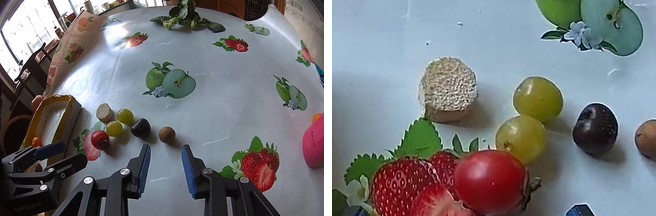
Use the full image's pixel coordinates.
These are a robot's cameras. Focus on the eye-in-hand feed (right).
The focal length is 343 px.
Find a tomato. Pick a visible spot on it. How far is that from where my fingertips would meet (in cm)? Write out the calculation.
Where the fingertips would meet: at (466, 210), depth ≈ 13.1 cm
Tomato: at (490, 182), depth ≈ 14.3 cm
Ahead = object depth - fingertip depth = 14.3 - 13.1 = 1.2 cm
Right of the fingertips ≈ 1.0 cm
Down from the fingertips ≈ -0.9 cm
Straight-line distance = sqrt(ahead^2 + right^2 + down^2) = sqrt(1.2^2 + 1.0^2 + (-0.9)^2) = 1.8 cm
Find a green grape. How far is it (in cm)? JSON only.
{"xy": [520, 136], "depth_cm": 16.0}
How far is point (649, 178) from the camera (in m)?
0.180
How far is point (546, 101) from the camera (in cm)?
17.2
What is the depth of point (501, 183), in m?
0.143
